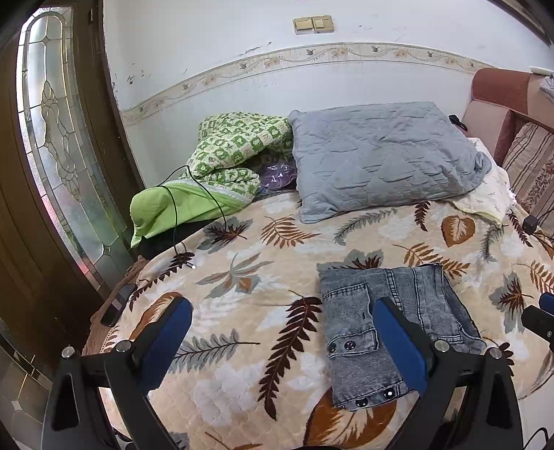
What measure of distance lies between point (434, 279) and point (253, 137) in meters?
0.64

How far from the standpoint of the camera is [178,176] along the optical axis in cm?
71.8

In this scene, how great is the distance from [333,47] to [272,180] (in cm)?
68.6

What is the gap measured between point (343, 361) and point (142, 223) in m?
0.65

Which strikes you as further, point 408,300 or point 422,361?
point 408,300

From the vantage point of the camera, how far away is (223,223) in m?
0.66

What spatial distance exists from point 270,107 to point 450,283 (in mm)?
951

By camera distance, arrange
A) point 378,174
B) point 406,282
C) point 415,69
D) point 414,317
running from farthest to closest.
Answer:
point 415,69, point 378,174, point 406,282, point 414,317

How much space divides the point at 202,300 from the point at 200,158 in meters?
0.45

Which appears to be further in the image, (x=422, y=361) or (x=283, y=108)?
(x=283, y=108)

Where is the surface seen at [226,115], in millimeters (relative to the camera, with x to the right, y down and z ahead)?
(-218, -473, 861)

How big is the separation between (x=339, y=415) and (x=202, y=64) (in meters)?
1.27

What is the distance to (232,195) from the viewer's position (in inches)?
26.00

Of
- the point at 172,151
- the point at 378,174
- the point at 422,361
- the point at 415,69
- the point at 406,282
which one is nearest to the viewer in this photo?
the point at 422,361

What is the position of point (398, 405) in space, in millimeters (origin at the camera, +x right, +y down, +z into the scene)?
(162, 237, 191)

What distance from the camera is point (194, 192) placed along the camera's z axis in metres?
0.62

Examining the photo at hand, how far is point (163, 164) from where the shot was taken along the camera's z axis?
1.11 m

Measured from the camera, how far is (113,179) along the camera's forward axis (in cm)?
87.4

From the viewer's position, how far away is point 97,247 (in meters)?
0.75

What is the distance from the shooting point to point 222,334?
0.35 meters

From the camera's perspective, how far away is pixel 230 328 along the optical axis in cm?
35.8

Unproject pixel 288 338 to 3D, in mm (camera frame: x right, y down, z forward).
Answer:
(18, 180, 324)

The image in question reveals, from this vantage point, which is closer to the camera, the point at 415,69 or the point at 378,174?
the point at 378,174
